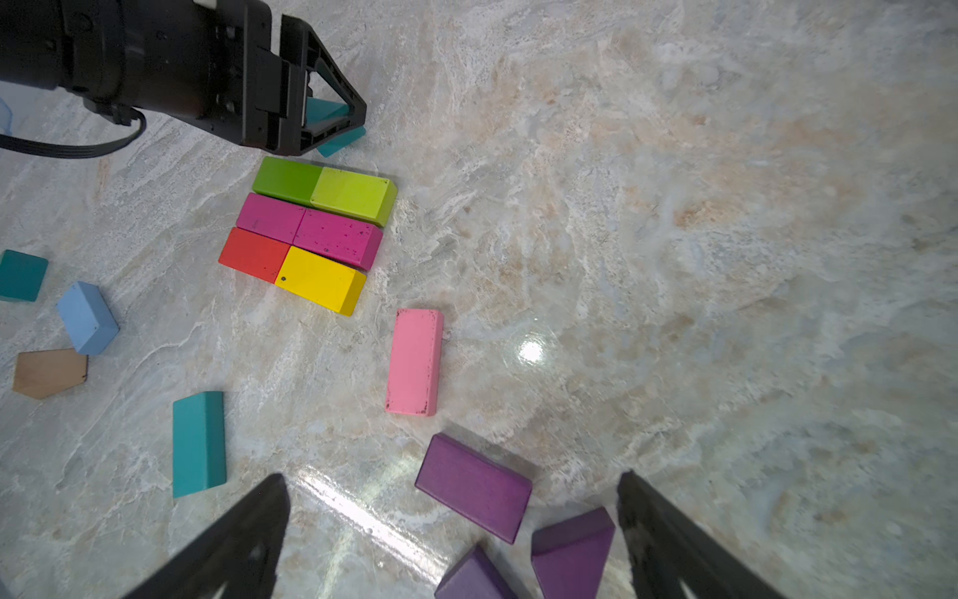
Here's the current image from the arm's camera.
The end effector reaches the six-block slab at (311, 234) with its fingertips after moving 11 centimeters left, 2 centimeters up and 18 centimeters forward.
